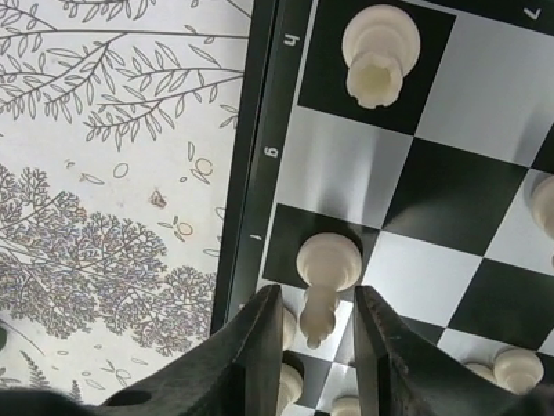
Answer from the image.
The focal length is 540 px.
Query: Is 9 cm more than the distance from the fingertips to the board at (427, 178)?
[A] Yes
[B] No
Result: A
